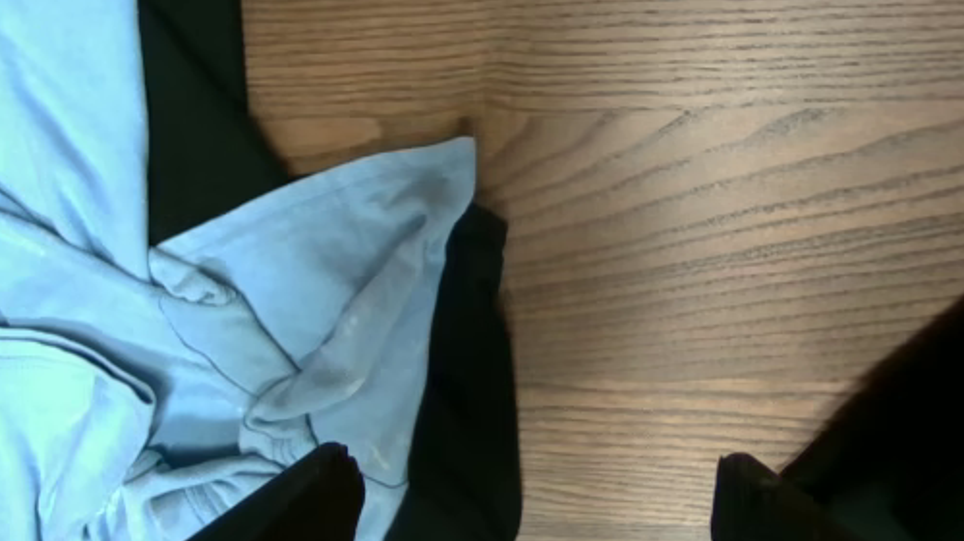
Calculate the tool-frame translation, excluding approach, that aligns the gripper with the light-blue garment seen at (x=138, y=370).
Shift 0.183m left and 0.102m down.
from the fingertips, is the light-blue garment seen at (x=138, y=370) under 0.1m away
No
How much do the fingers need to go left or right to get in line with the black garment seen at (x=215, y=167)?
It's 0.137m left.
